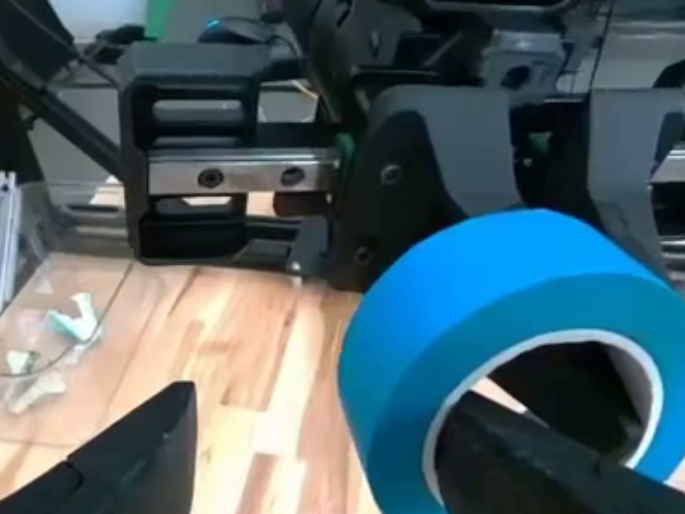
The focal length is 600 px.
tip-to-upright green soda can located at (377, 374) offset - Not in view
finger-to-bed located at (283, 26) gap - No bed in this image
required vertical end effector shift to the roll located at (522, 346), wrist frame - Up: 1.6 centimeters
